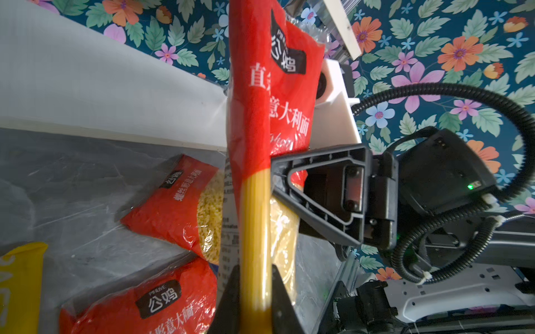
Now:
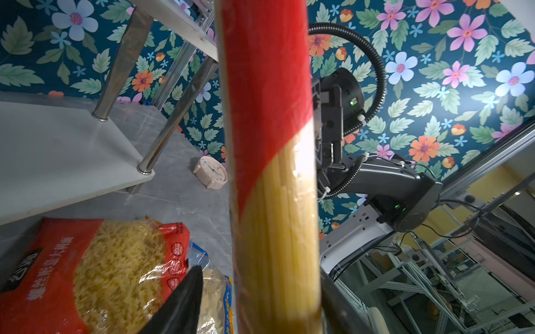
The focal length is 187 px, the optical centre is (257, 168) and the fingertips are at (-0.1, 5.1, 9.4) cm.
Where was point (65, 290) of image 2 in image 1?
[194, 203]
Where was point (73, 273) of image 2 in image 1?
[199, 194]
